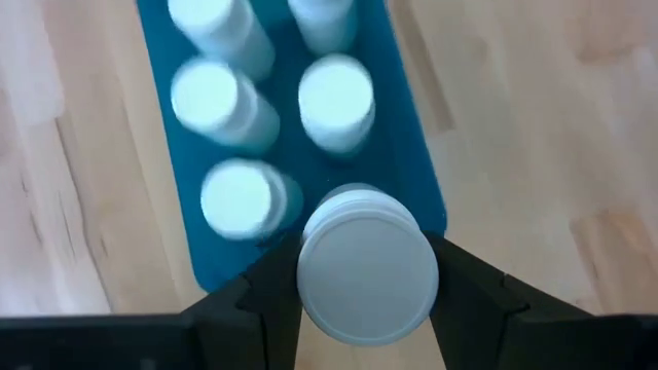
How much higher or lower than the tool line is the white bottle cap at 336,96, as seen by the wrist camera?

1.7 inches up

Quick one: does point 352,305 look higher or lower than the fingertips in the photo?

lower

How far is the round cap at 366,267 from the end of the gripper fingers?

approximately 1.1 inches

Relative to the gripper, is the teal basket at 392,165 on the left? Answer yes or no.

no

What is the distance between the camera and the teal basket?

approximately 8.8 inches

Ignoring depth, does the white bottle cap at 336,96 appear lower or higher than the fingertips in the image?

higher

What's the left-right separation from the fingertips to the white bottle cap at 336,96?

0.3 inches left

